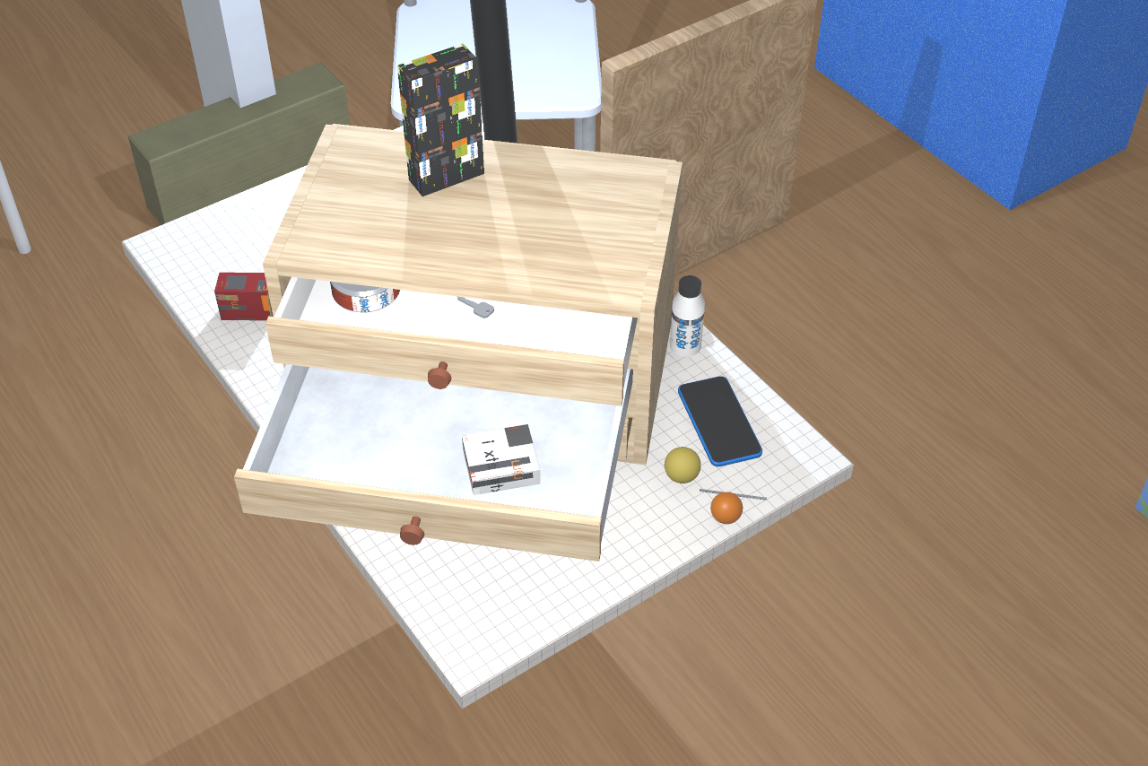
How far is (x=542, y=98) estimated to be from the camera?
314.5cm

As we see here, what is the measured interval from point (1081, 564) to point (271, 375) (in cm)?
165.9

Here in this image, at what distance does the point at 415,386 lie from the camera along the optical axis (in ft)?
6.204

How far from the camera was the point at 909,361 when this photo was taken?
3268mm

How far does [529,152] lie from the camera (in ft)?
6.349

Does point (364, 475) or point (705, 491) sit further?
point (705, 491)

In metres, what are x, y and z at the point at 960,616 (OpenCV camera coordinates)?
(0.717, 0.434, 2.820)

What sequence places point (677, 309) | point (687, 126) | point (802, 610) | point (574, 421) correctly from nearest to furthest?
point (574, 421)
point (677, 309)
point (802, 610)
point (687, 126)

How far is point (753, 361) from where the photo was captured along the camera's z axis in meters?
3.267

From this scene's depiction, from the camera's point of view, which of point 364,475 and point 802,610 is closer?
point 364,475

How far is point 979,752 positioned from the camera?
262.8 centimetres

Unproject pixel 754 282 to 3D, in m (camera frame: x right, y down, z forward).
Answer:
(0.409, -0.228, 3.437)

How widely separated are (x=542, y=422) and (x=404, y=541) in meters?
0.250

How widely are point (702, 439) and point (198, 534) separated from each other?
1353mm

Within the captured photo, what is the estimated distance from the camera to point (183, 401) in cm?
318.9

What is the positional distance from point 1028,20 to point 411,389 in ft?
6.580

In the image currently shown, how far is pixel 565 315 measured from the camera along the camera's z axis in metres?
1.853

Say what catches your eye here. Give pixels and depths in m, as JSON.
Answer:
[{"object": "phone", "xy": [719, 422], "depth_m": 1.981}, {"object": "box", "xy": [441, 118], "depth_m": 1.808}]
